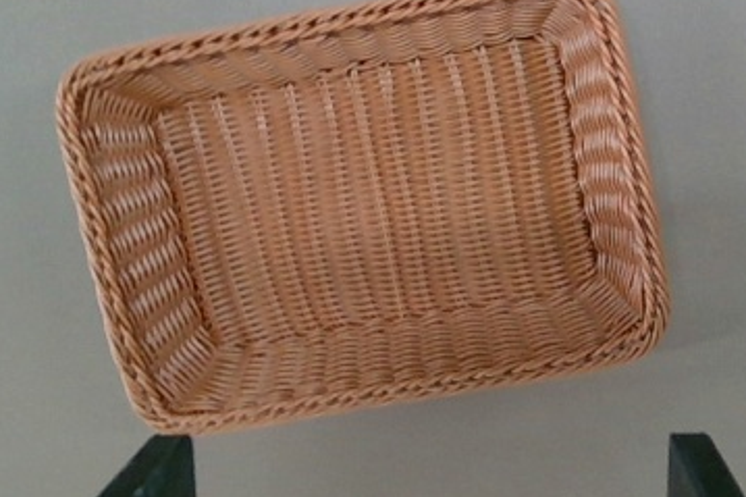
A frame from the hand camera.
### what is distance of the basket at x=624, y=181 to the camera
Approx. 48.8 centimetres.

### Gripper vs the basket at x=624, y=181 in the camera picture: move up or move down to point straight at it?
Up.

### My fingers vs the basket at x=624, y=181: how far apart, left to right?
9.4 centimetres right.

